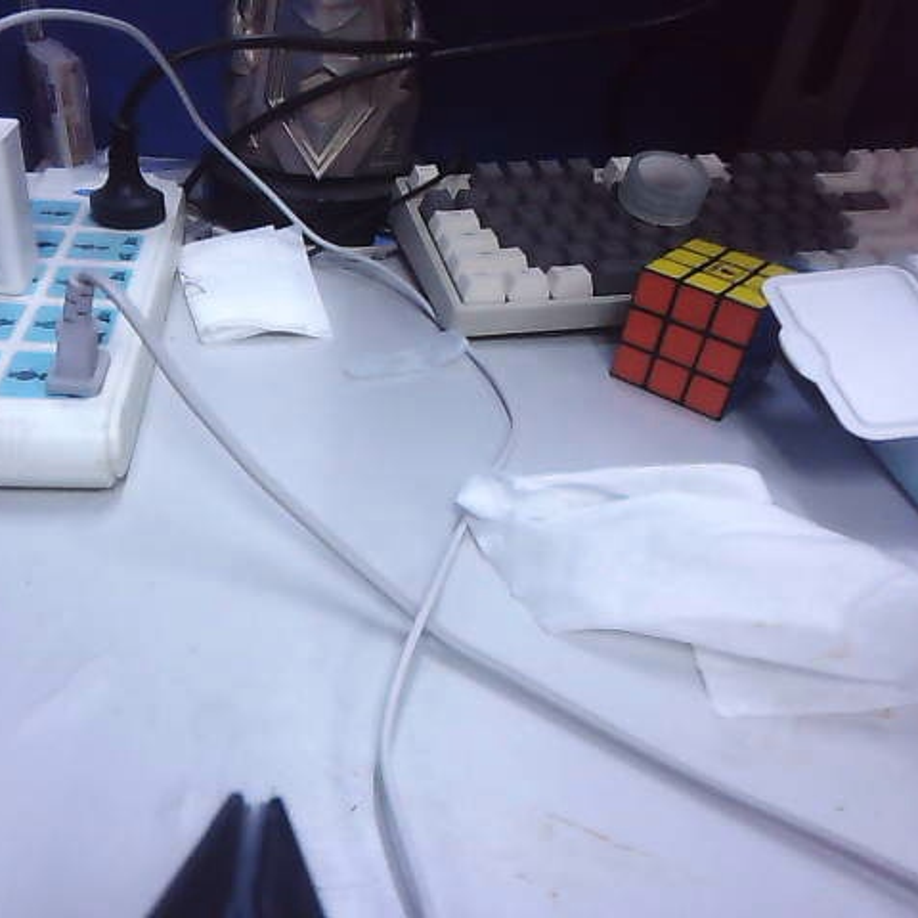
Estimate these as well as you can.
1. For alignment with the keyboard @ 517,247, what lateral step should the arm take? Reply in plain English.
It's 3.9 inches right.
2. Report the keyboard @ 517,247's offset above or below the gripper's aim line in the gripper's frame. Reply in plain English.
You'd move 1.7 inches down.
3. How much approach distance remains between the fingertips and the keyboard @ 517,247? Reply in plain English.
15.5 inches or so.
